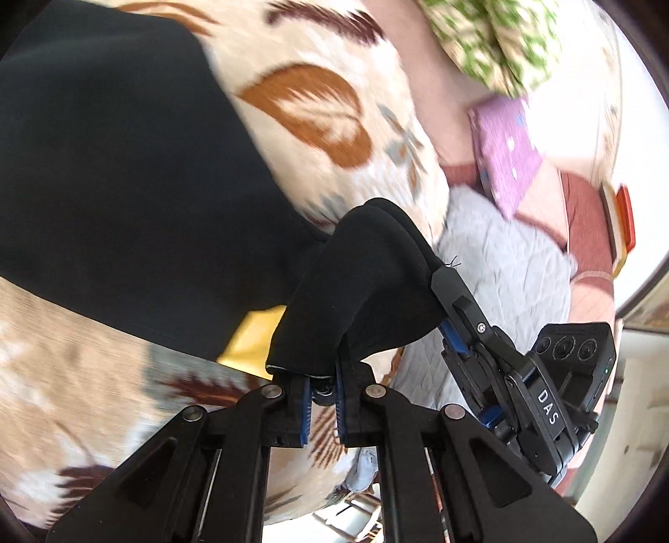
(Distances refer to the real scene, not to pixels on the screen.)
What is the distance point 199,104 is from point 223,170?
45 mm

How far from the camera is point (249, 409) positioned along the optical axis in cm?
6.9

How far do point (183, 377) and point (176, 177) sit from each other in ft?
0.41

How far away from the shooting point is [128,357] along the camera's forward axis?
0.11m

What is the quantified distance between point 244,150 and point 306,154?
7.2 centimetres

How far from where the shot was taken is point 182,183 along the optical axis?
0.12 metres

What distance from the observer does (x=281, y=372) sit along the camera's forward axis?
9.8 cm

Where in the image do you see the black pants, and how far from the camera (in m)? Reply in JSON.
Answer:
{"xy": [126, 188], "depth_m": 0.098}

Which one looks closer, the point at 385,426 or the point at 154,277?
the point at 385,426

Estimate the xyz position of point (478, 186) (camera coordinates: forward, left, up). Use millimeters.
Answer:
(480, -356, 199)

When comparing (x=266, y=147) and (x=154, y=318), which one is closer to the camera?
(x=154, y=318)

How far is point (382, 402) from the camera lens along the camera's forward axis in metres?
0.07

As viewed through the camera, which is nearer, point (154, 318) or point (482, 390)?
point (154, 318)

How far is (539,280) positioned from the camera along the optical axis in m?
0.40

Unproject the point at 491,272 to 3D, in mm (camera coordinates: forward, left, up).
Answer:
(405, -317, 2)

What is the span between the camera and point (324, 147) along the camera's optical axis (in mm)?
216

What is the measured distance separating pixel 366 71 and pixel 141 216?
311mm

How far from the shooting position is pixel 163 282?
0.12 m
